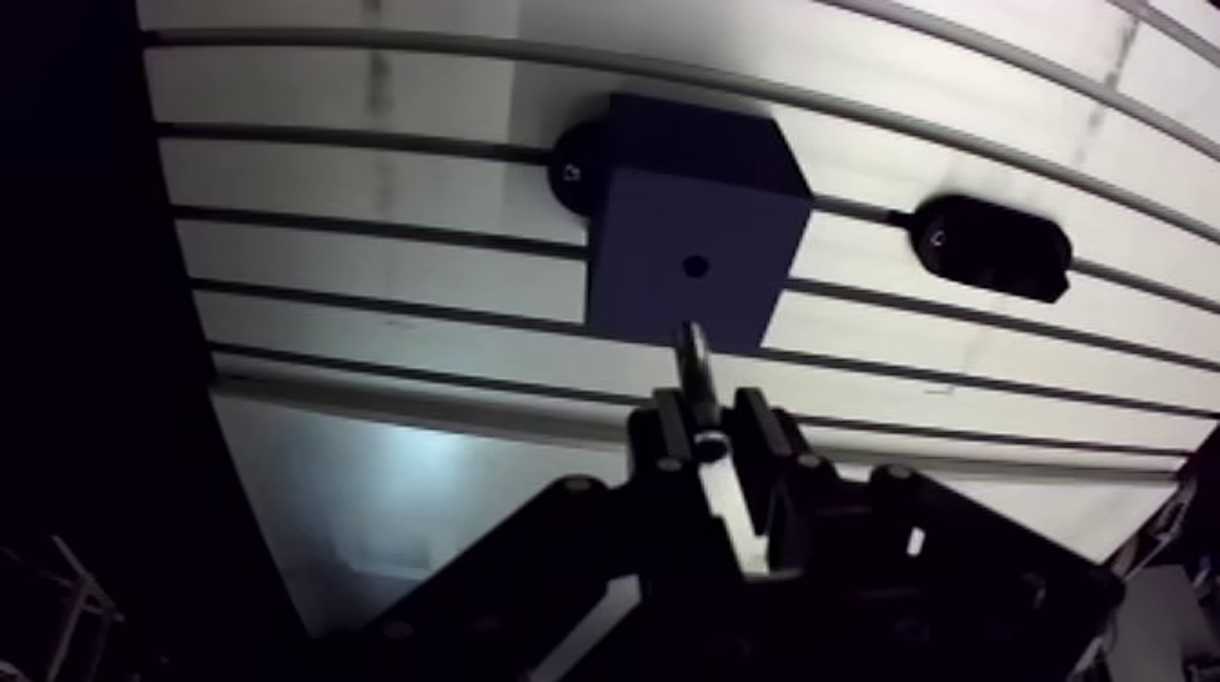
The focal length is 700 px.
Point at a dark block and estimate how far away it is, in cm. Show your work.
Position in the image: (701, 218)
Endpoints: (595, 213), (798, 242)
Size in pixels = √((798 - 595)² + (242 - 213)²) = 205 px
Actual size ≈ 7.6 cm
Depth = focal length × actual size / size in pixels = 700 × 7.6 / 205 = 26.0 cm
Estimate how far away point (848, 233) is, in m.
0.326
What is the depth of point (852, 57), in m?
0.264
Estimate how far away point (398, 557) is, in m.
0.527
